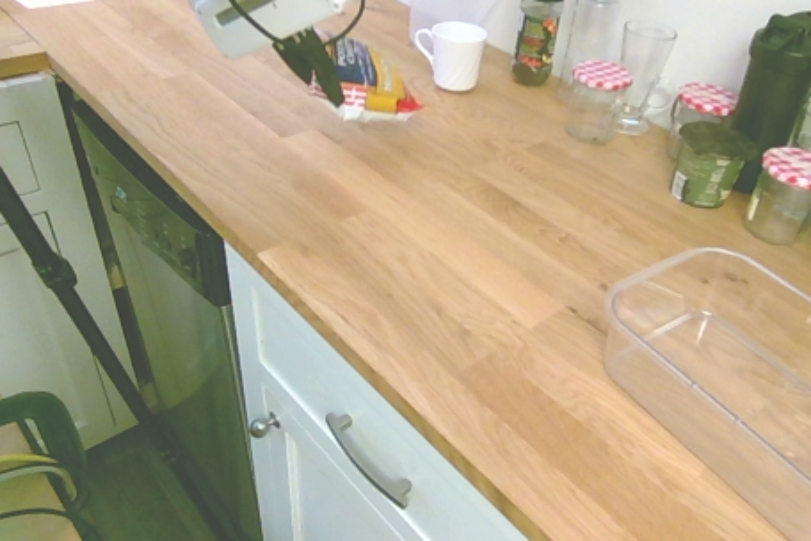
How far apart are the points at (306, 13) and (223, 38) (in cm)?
13.6
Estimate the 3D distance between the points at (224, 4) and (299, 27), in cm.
9.3
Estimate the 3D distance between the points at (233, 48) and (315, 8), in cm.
14.7
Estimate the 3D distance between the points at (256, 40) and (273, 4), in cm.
6.0
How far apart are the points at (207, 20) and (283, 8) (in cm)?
11.7
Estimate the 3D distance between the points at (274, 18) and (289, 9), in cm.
2.6
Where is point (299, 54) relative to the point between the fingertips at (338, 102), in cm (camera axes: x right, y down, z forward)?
-3.6, -4.3, -4.8
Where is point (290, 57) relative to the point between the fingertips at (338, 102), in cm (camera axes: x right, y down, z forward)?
-4.8, -4.2, -3.9
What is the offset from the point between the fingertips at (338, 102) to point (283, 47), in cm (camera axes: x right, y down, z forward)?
-5.4, -5.2, -4.6
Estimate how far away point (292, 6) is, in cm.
72.2
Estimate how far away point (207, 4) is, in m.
0.768
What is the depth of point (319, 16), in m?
0.719
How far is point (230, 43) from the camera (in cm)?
79.9
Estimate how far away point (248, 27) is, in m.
0.769
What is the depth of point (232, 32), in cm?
78.5
